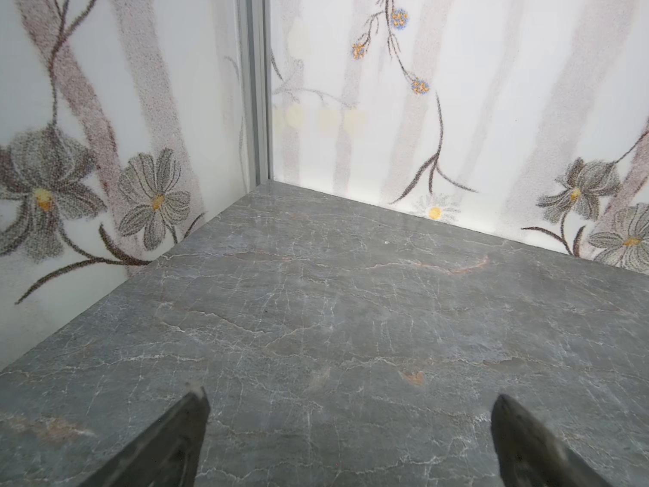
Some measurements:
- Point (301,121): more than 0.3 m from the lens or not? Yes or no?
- yes
